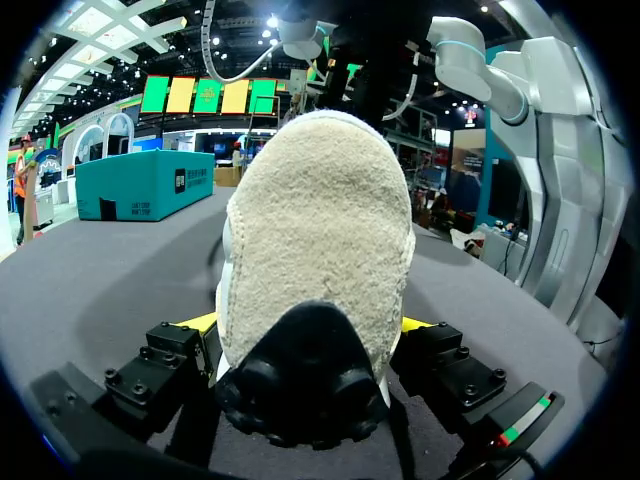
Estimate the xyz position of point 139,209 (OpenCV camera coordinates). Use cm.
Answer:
(-34.2, -5.6, 31.5)

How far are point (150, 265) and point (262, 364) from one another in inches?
8.67

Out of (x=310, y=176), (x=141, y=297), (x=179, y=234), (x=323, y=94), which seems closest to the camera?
(x=310, y=176)

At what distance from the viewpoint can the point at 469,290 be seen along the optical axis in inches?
8.13

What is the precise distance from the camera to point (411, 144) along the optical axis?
2.363 metres

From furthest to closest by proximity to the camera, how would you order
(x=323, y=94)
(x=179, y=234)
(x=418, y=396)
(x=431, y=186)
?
(x=431, y=186)
(x=179, y=234)
(x=323, y=94)
(x=418, y=396)

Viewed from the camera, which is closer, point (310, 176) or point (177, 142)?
point (310, 176)

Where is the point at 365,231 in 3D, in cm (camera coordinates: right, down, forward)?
(1.6, -0.2, 6.1)

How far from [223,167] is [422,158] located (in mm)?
2999

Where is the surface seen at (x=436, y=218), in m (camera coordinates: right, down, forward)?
(2.411, -0.375, 3.579)

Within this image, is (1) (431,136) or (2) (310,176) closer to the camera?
(2) (310,176)

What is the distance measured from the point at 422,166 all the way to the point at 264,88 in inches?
164.80

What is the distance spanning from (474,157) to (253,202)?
3963 millimetres

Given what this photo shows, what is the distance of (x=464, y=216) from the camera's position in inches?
117.23

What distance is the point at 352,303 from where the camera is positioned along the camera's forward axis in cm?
5.7

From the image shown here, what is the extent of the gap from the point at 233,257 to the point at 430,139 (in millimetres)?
3152

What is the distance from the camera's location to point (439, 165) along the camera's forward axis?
322.3 cm

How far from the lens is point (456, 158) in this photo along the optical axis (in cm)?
301.0

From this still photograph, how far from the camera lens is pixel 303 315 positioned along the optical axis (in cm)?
5.3

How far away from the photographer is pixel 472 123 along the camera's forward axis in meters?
2.533

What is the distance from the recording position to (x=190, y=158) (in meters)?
0.445

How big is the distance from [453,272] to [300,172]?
11.59 inches
